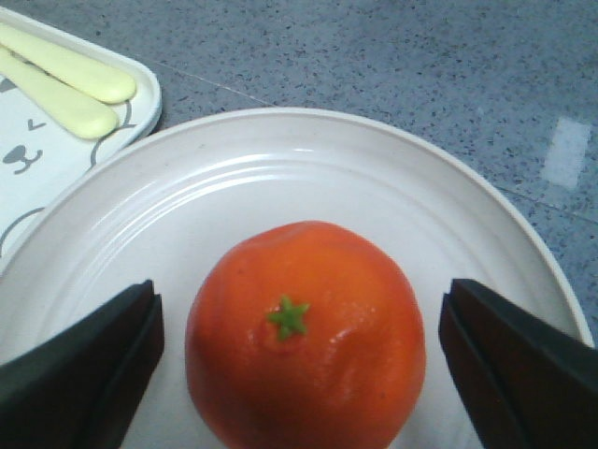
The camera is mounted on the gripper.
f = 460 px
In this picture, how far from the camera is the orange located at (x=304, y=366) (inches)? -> 4.2 inches
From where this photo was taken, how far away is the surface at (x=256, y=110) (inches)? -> 7.7 inches
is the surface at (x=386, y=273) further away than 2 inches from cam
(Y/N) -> Y
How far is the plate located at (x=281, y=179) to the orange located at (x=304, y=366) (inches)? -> 4.1 inches
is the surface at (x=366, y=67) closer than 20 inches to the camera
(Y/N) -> Y
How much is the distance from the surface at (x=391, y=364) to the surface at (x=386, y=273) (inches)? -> 1.0 inches
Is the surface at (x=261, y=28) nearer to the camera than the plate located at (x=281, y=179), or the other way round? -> The plate located at (x=281, y=179)
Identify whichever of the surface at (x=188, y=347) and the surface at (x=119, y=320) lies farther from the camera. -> The surface at (x=188, y=347)
